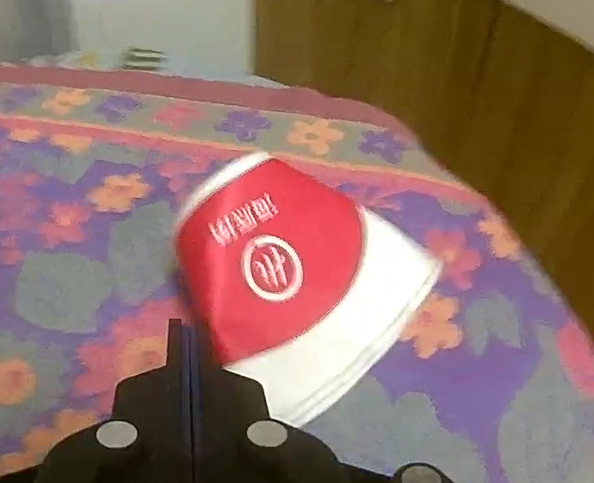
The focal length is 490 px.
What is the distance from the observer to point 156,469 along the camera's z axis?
0.07 m

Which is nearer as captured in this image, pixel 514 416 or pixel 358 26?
pixel 514 416

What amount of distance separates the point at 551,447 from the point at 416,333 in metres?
0.07

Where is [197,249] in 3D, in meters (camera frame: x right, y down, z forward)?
(-0.031, 0.003, 0.151)

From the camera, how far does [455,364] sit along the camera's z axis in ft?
0.56

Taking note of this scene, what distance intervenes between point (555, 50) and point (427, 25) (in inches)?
5.41

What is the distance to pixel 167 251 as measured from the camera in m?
0.20

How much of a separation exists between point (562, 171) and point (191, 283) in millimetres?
331

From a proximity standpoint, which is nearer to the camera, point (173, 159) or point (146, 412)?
point (146, 412)

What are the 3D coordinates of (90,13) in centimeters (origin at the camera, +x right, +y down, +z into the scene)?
(-25.4, -29.5, 54.3)

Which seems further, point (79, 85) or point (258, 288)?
point (79, 85)

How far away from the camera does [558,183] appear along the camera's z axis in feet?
1.20

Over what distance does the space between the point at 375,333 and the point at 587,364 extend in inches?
3.94

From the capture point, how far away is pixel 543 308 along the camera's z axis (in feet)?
0.62

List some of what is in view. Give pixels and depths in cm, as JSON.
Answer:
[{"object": "flattened red-and-white paper cup", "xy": [294, 275], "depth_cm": 15.3}]

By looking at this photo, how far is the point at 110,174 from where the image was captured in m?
0.23

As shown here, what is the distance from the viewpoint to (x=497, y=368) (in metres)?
0.17

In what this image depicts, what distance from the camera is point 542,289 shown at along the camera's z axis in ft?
0.65
